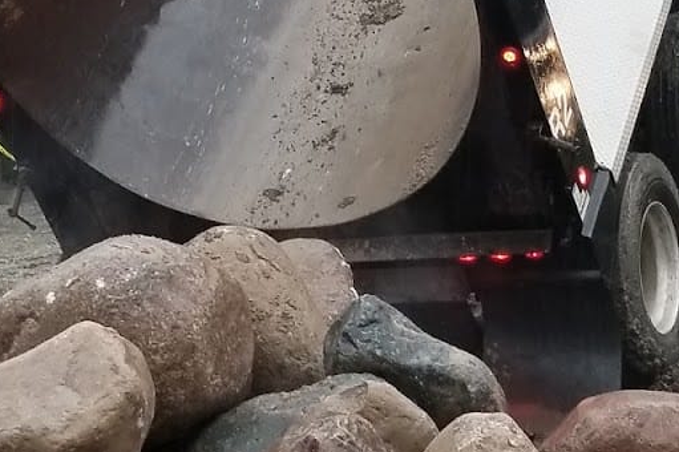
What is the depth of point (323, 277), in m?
4.770
